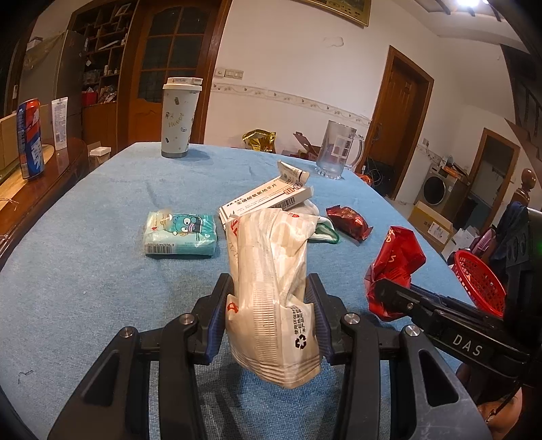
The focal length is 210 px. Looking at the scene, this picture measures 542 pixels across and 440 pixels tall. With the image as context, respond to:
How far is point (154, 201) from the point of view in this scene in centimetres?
26.5

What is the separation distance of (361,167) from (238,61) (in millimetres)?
1961

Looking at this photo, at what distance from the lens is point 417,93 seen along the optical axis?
204.6 cm

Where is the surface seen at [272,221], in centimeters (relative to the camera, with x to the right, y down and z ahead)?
(0.2, -0.3, 13.3)

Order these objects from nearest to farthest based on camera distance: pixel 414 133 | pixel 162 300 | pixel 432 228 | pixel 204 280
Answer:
pixel 162 300, pixel 204 280, pixel 432 228, pixel 414 133

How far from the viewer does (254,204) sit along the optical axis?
25.0 cm

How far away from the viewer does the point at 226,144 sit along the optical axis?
2.001 m

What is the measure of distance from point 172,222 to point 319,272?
0.166 metres

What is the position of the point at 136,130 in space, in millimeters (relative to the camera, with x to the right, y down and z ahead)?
(-1554, -1105, 1872)

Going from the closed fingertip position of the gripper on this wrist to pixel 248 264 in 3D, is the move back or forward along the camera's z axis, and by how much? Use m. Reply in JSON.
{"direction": "back", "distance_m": 0.030}

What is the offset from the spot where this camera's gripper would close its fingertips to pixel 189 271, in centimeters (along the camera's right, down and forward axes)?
(-7.5, 0.9, 5.3)

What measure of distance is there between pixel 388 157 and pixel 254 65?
90.14 inches

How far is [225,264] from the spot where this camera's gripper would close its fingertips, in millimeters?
86

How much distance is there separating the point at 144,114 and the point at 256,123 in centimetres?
131.2

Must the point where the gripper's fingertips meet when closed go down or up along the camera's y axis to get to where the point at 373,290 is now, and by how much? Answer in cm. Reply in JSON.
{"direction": "down", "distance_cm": 2.1}

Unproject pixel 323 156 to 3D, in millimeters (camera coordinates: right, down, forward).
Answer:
(143, -184, 521)

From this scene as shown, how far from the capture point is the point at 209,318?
0.077m

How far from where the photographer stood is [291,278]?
0.348 feet

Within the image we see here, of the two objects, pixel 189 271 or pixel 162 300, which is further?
pixel 189 271

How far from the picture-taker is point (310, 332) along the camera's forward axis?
84mm

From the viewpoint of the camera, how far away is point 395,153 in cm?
264.8

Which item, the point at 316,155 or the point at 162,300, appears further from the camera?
the point at 316,155

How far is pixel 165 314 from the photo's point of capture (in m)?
0.139

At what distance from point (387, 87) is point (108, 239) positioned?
9.502ft

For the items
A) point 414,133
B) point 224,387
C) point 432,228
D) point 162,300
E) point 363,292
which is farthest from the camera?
point 414,133

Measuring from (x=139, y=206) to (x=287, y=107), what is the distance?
2053mm
